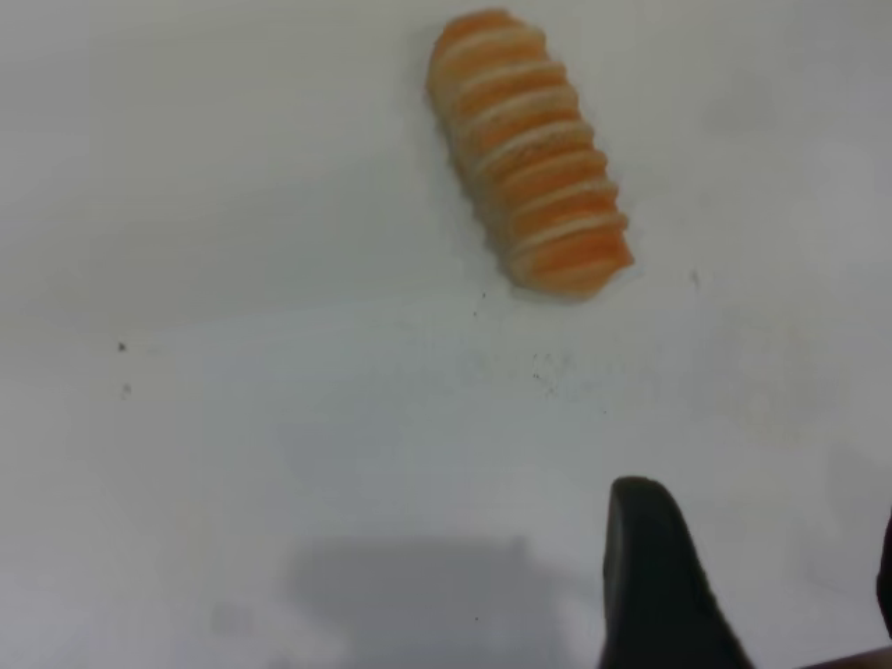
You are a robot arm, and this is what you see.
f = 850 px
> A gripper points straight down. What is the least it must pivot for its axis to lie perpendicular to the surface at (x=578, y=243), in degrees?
around 17 deg
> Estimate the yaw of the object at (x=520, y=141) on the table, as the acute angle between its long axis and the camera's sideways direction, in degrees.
around 69 deg
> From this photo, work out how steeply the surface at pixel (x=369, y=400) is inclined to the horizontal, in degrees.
around 0 deg
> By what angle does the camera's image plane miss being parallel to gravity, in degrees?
around 75 deg
